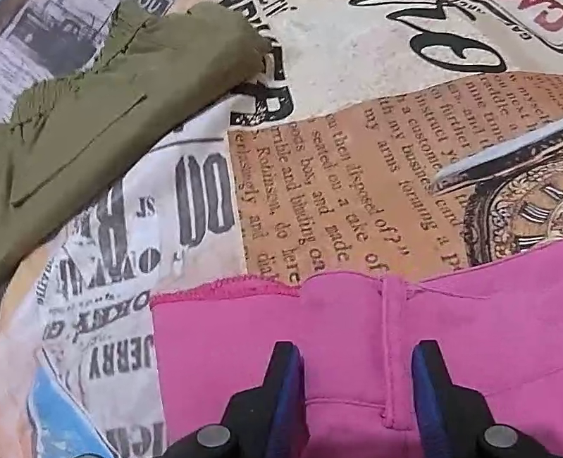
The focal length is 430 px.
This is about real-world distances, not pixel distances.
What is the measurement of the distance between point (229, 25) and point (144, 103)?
6.7 centimetres

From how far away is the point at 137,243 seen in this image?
214 mm

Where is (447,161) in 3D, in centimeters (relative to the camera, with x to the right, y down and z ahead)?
(8.8, -3.7, 21.9)

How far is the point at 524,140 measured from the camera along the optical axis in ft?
0.706

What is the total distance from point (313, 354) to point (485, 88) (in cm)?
20.1

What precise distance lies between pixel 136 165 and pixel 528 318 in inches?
7.97

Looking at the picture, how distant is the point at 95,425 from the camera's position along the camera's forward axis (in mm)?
145

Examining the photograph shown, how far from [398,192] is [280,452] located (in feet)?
0.508

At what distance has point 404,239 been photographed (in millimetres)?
186

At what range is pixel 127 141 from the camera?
23.2 cm

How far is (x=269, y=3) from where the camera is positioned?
382mm

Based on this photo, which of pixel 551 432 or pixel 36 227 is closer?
pixel 551 432

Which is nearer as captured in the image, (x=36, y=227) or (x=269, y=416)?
(x=269, y=416)

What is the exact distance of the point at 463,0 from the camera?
30.8 cm

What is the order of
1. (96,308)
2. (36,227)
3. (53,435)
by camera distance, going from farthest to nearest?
(36,227) → (96,308) → (53,435)

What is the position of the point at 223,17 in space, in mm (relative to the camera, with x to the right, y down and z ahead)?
(-40, -129, 243)

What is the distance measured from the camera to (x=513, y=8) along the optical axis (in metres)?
0.290

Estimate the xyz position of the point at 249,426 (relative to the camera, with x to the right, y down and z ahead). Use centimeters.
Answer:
(-0.8, 4.1, 8.5)

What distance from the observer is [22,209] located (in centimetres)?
25.1

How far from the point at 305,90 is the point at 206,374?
18.6 centimetres

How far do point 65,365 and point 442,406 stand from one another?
153 mm

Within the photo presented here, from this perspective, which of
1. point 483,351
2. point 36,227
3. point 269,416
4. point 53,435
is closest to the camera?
point 269,416

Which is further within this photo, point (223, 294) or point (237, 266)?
point (237, 266)
